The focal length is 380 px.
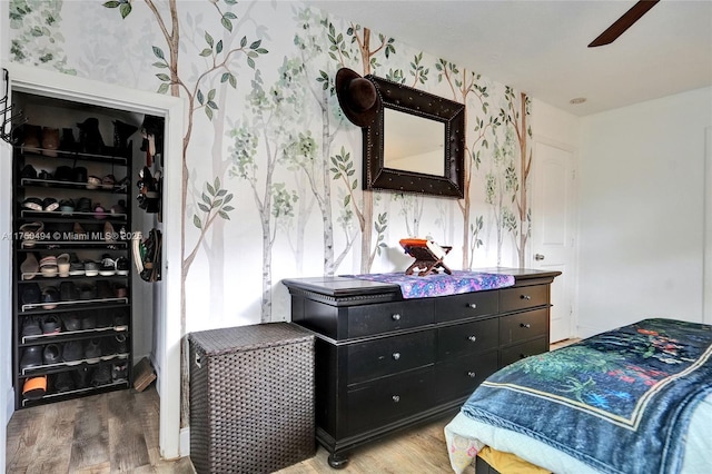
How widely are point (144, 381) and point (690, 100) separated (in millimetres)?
5430

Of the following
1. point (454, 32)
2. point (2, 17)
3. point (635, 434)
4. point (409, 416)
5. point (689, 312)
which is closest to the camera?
point (635, 434)

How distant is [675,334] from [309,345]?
1805mm

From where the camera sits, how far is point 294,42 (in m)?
2.32

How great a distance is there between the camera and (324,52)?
96.0 inches

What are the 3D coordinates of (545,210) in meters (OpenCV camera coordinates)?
(2.03, -0.28, 4.01)

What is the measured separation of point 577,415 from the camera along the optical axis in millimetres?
1103

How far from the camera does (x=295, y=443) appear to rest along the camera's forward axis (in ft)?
6.17

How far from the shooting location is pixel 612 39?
1.87 meters

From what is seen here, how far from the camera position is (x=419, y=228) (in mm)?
2951

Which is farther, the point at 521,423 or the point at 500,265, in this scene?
the point at 500,265

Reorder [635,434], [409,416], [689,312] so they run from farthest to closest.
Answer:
1. [689,312]
2. [409,416]
3. [635,434]

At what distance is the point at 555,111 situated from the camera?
13.4 ft

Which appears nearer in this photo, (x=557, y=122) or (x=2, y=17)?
(x=2, y=17)

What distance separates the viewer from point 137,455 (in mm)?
1999

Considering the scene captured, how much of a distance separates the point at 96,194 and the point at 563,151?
463 centimetres

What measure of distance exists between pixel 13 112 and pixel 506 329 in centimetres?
326

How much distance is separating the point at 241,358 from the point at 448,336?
123cm

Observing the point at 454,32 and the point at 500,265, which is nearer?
the point at 454,32

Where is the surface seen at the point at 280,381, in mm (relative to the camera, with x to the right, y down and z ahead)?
(-367, 704, 1835)

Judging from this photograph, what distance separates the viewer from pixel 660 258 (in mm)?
3730

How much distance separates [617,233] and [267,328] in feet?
12.7

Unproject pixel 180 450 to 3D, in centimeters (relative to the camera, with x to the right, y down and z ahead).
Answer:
(-93, 113, 199)
